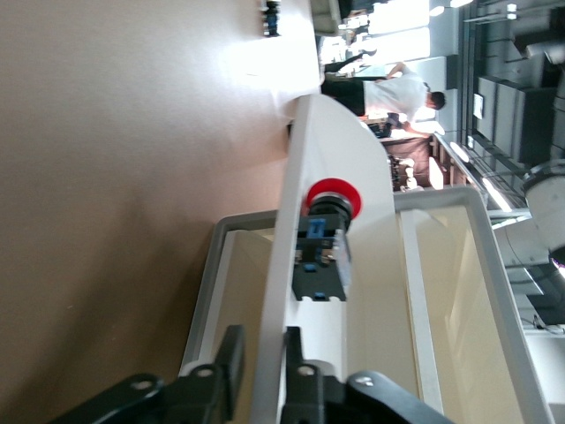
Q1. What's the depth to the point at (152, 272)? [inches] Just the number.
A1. 11.6

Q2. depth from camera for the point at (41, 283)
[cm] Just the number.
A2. 19.4

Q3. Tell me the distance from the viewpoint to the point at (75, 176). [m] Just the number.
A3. 0.223

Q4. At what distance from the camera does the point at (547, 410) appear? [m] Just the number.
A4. 0.239

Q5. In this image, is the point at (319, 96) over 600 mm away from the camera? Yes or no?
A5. no

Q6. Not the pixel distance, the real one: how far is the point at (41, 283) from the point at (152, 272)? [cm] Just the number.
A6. 10.3

